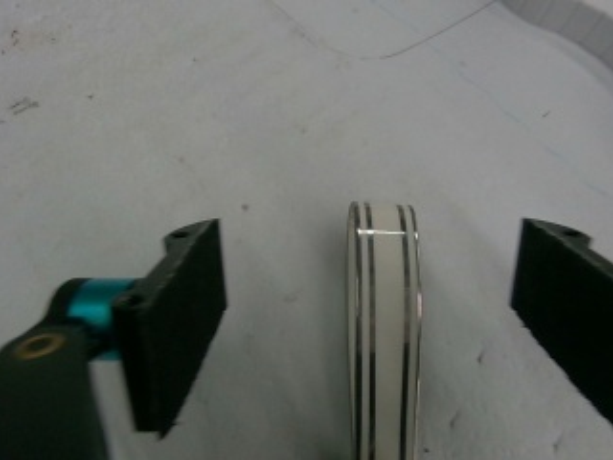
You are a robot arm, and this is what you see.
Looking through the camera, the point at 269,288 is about 5 inches away.
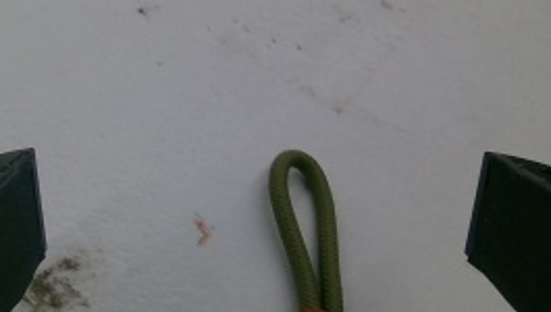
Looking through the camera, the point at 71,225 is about 6 inches away.
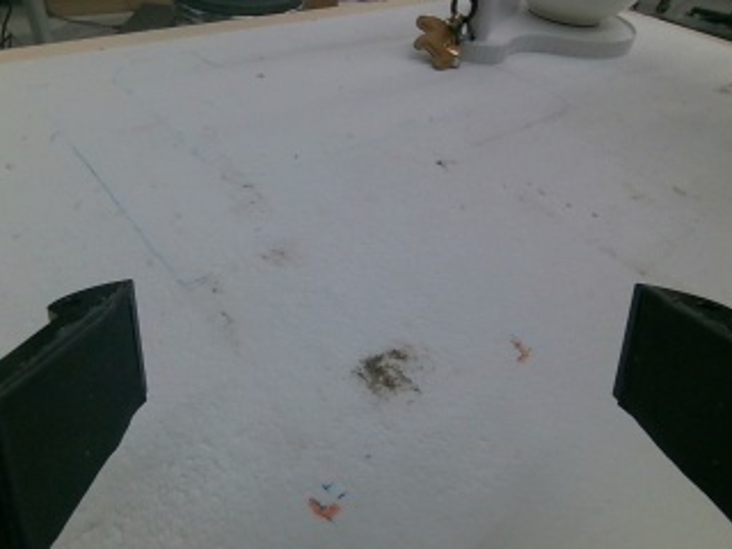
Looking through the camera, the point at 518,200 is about 11 inches away.
